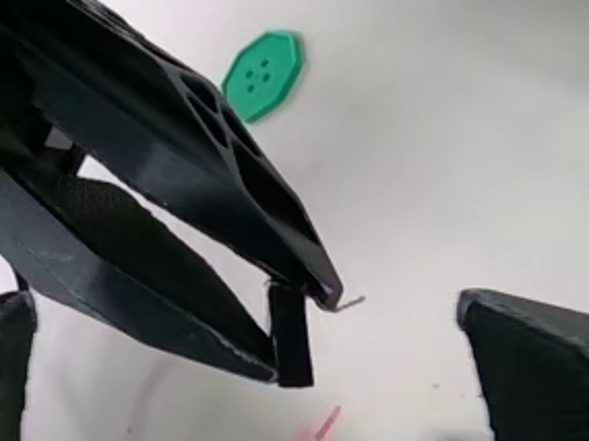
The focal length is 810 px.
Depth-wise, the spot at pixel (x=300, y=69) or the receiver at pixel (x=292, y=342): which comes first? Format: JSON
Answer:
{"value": "receiver at pixel (x=292, y=342)"}
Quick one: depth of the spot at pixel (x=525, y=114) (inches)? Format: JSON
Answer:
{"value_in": 11.2}
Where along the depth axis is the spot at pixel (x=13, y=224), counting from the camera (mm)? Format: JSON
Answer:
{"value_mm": 125}
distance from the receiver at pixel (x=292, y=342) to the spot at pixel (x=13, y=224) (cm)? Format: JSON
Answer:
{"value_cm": 4.8}
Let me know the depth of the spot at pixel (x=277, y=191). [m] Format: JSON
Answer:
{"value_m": 0.115}
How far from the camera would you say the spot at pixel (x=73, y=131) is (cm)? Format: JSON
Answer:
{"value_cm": 12.4}
